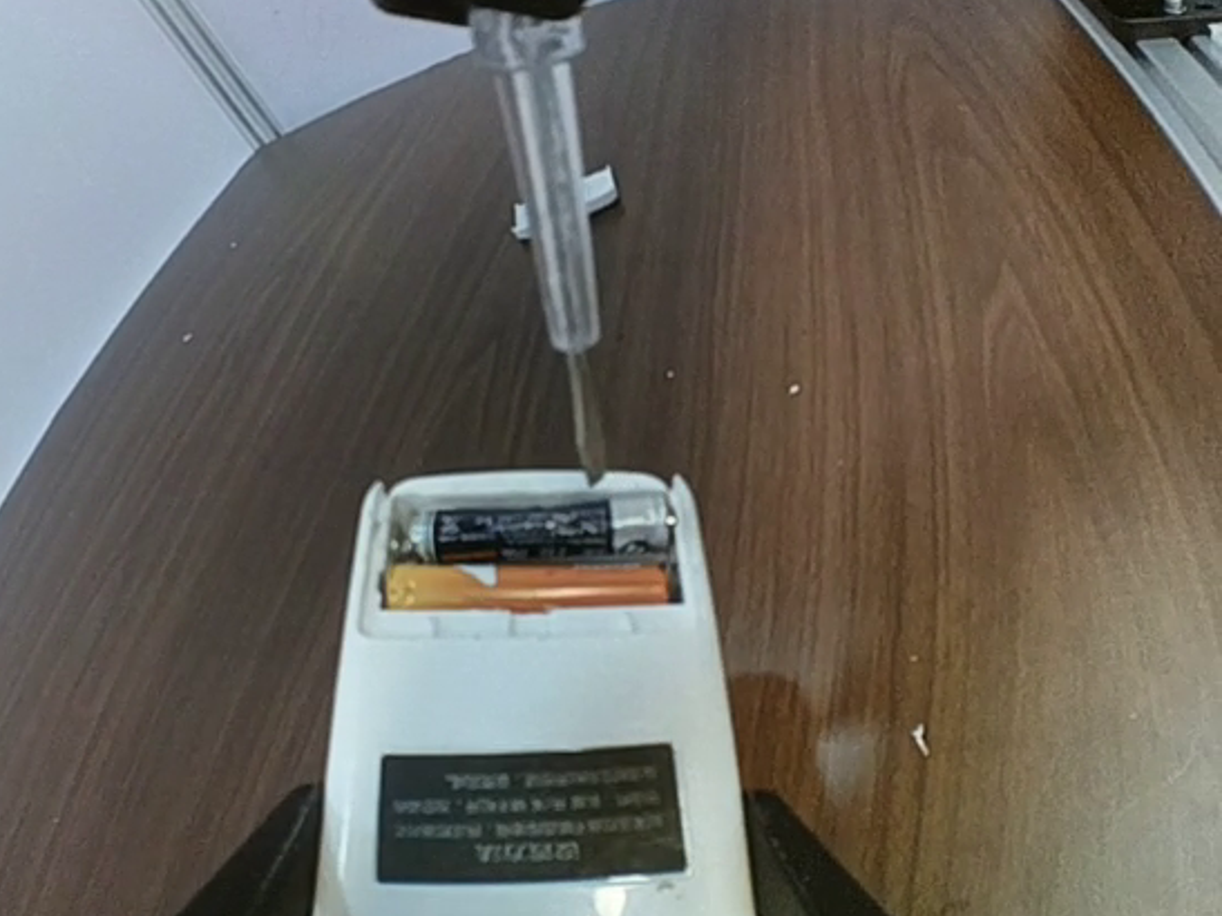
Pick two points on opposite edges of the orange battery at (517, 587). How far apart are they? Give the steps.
Real size: about 4.3 cm
Edges: (385, 586), (669, 589)
Apparent size = sqrt((669 - 385)^2 + (589 - 586)^2) = 284 px
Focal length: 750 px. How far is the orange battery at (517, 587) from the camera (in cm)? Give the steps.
Distance from the camera = focal length * real size / apparent size = 750 * 4.3 / 284 = 11.4 cm
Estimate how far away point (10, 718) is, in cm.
29.4
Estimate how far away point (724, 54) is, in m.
0.371
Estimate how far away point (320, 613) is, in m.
0.242
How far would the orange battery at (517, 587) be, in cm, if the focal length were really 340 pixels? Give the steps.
Distance from the camera = focal length * real size / apparent size = 340 * 4.3 / 284 = 5.1 cm
